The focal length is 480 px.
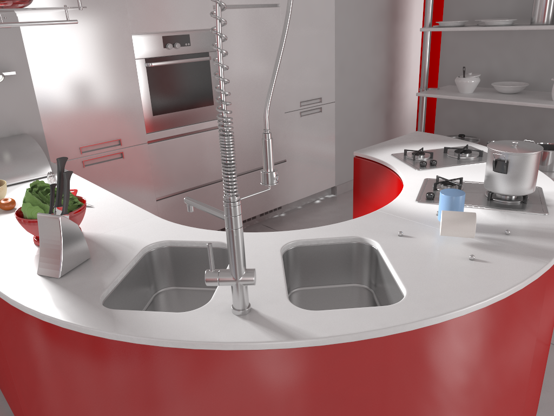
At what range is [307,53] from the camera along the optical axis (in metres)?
3.80

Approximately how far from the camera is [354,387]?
3.82 feet

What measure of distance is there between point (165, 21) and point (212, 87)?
0.53 metres

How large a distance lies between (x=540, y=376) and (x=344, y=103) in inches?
119

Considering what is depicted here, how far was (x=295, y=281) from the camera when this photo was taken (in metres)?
1.63

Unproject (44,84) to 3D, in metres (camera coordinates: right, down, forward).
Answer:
(-1.24, -0.66, 2.57)

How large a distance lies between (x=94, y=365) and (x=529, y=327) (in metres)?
1.22

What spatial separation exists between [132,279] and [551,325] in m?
1.38

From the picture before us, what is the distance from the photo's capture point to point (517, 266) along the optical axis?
1.36 m

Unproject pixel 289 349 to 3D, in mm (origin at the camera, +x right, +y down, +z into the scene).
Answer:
(29, 324, 1102)

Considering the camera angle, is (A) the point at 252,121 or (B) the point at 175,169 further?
(A) the point at 252,121

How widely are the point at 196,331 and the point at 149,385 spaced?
19cm

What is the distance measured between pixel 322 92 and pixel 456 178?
225 cm

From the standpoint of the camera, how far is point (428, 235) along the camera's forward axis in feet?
5.16

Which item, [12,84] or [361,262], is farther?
[12,84]

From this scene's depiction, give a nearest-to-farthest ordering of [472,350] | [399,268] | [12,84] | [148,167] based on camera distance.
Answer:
[472,350]
[399,268]
[12,84]
[148,167]

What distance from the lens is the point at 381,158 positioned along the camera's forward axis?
2.42 m

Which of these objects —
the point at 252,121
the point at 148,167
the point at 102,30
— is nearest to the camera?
the point at 102,30

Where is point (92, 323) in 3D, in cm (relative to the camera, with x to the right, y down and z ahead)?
(-46, 29, 120)

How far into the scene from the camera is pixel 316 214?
406 cm

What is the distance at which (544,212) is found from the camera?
1688 millimetres

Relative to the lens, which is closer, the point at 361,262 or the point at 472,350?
the point at 472,350

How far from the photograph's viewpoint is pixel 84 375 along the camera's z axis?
1.26 meters
